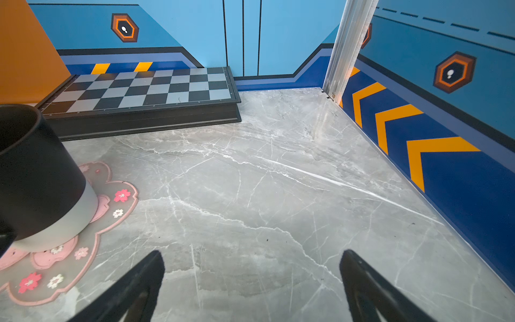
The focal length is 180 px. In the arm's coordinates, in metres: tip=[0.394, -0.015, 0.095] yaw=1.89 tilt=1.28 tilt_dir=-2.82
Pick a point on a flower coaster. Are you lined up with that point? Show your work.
Flower coaster: pixel (36, 275)
Where the gripper would land if lowered vertically: (247, 298)
Gap right in the image ≈ -0.187 m
Gap up in the image ≈ 0.014 m
Image right, in the arm's axes = (cos(yaw), sin(yaw)) = (cos(1.89), sin(1.89)) = (-0.314, 0.949)
Image up, in the arm's axes = (-sin(yaw), cos(yaw)) = (-0.949, -0.314)
Move = gap right * image right + gap up * image up = -0.187 * (-0.314, 0.949) + 0.014 * (-0.949, -0.314) = (0.045, -0.182) m
Target = tip + move = (0.394, -0.015) + (0.045, -0.182) = (0.439, -0.197) m
Length of the move = sqrt(0.045^2 + (-0.182)^2) = 0.187 m
Lined up (within 0.02 m)? 0.187 >= 0.02, so no
